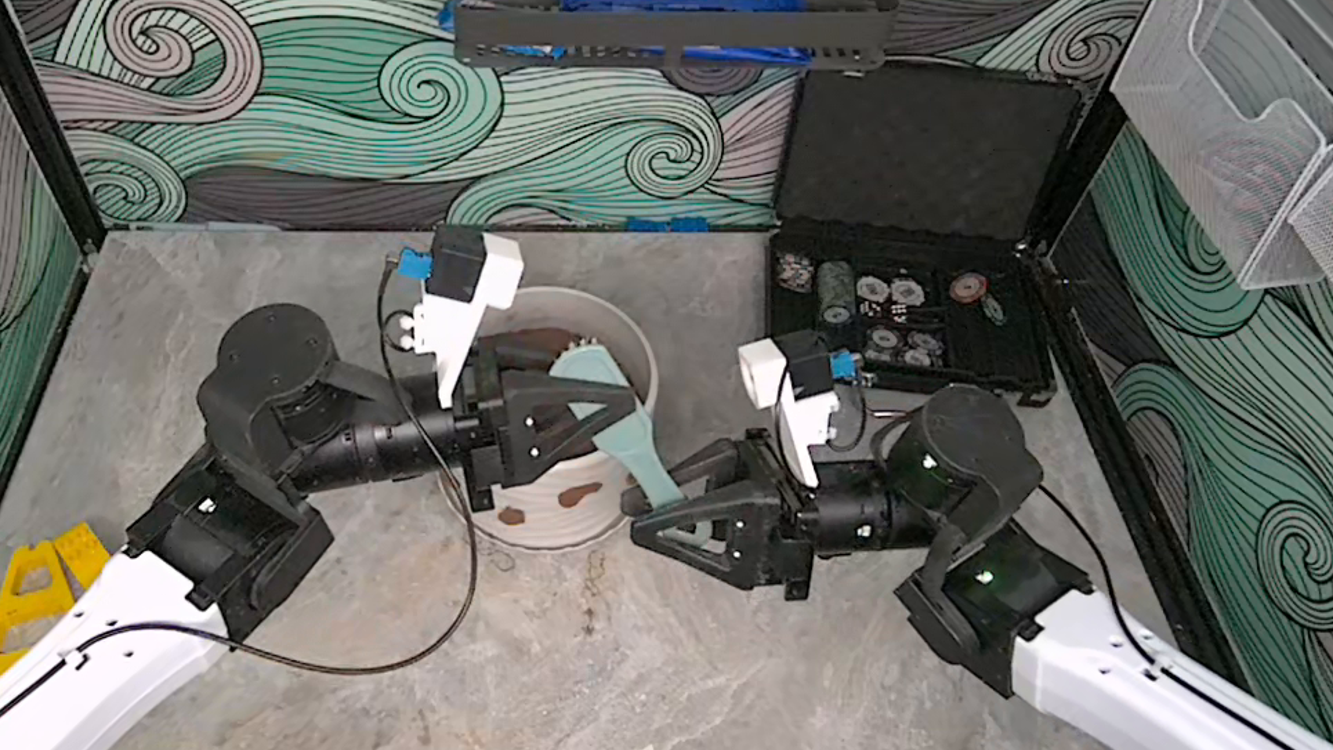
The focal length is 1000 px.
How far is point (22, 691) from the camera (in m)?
0.450
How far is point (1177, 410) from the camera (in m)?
1.034
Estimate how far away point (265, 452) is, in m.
0.496
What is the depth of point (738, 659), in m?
0.896
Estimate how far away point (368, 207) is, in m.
1.242
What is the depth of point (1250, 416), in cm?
93.5
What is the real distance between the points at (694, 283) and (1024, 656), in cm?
68.6
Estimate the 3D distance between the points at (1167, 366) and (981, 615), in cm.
65.0
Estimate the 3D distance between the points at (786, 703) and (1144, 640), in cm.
39.3
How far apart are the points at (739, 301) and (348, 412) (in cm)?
71.9
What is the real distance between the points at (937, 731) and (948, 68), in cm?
67.5
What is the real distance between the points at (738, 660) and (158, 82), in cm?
85.3
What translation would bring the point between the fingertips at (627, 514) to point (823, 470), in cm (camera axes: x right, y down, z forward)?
11.4, -3.1, -2.1
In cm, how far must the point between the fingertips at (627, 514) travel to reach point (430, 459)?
13.8
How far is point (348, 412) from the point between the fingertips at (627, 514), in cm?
19.1
